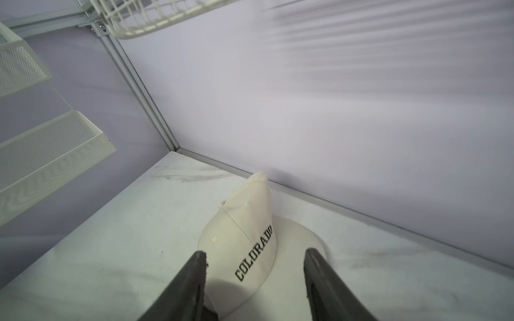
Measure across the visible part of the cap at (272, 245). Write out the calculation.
Real size ≈ 19.4 cm
Edge pixels: (198, 246), (321, 245)
Size in pixels = sqrt((321 - 198)^2 + (246 - 245)^2) = 123 px
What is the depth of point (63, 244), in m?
0.445
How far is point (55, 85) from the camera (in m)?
0.428
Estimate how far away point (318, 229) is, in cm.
31.3
